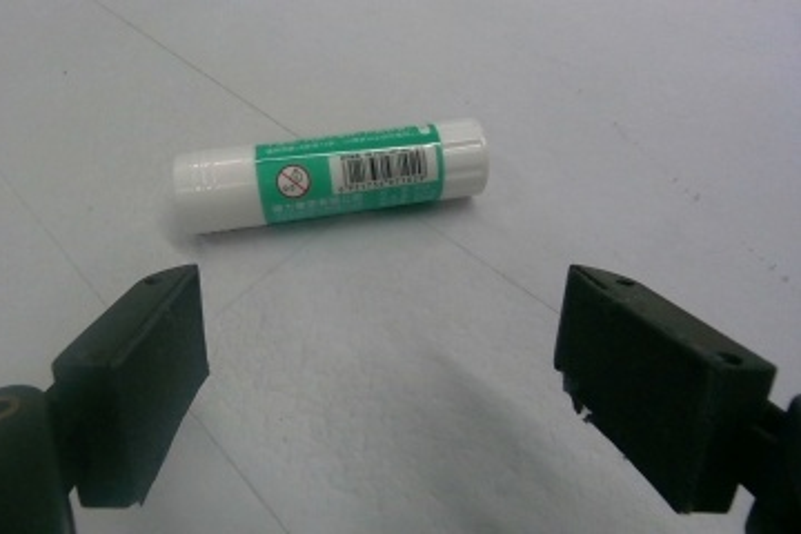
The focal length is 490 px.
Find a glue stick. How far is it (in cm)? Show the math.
Location: (332, 174)
Opposite edges: (172, 196), (486, 157)
Size in the image = sqrt((486 - 172)^2 + (196 - 157)^2) = 316 px
True size: about 9.6 cm
Depth = focal length * true size / size in the image = 490 * 9.6 / 316 = 14.9 cm
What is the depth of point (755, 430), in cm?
6.1
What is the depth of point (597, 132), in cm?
18.3
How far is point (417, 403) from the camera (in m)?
0.127
